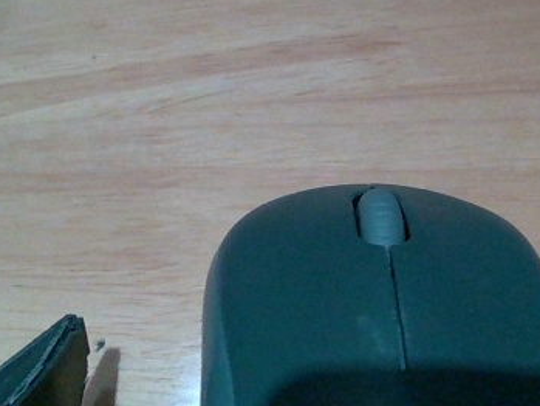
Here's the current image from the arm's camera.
How far away from the viewer does the spot at pixel (50, 152) sit? (Unit: m)
=> 0.153m
Find the depth of the wooden desk at pixel (297, 10). (Unit: m)
=> 0.184m
Estimate the distance between the camera and the mouse at pixel (399, 380). (Unit: m)
=> 0.083m
